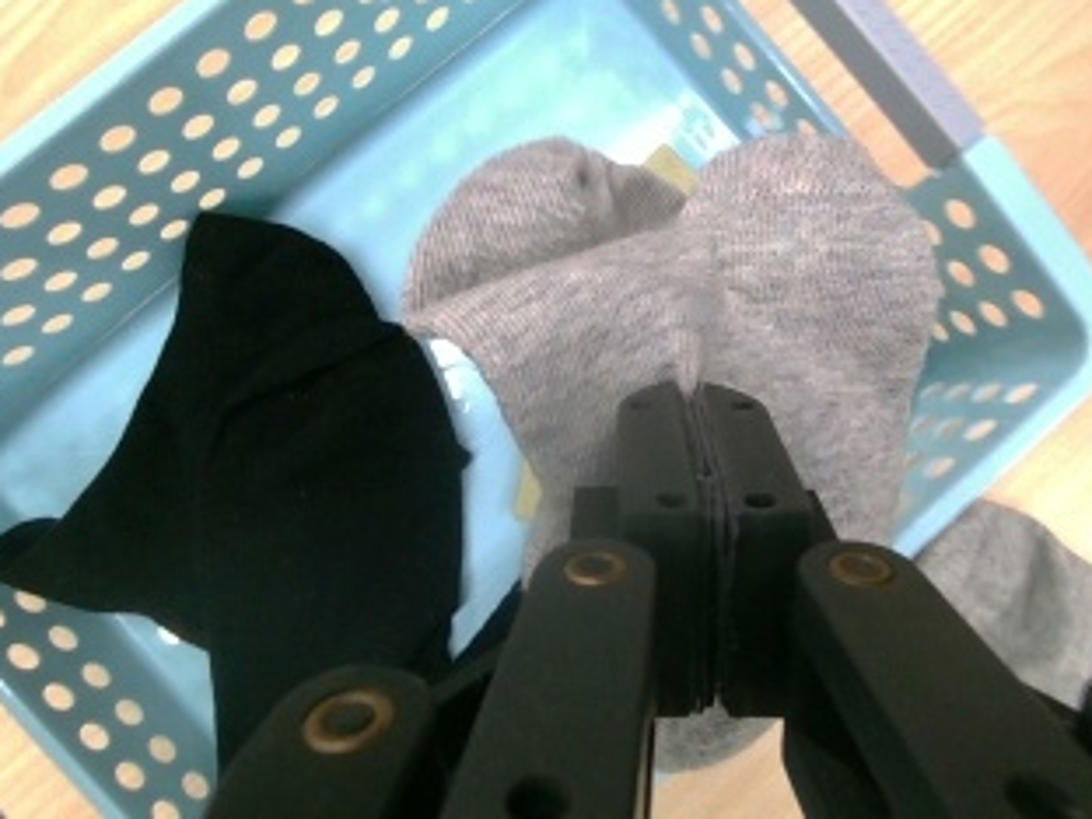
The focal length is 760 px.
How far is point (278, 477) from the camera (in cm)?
24.1
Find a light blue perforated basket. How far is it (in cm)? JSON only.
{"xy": [47, 173], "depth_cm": 18.2}
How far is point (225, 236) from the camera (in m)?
0.235
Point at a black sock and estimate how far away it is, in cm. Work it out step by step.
Position in the image: (288, 435)
Endpoints: (131, 417), (449, 616)
Apparent span = √((449 − 131)² + (616 − 417)²) = 375 px
Physical span ≈ 12.0 cm
Distance = focal length × physical span ÷ apparent span = 760 × 12.0 ÷ 375 = 24.3 cm
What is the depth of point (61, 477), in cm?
24.7
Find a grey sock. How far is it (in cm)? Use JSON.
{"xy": [782, 278], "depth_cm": 11.3}
